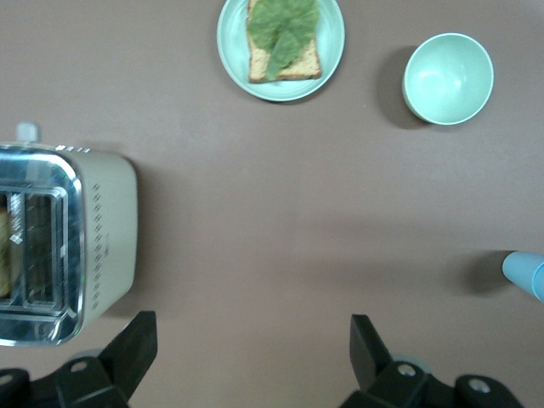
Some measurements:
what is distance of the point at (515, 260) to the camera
About 55.6 centimetres.
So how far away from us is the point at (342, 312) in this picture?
Roughly 59.3 centimetres.
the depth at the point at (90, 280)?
42.2 centimetres from the camera.
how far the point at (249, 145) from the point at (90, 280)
31.1 centimetres or so.
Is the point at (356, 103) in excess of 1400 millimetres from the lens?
no
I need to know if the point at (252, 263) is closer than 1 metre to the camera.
yes
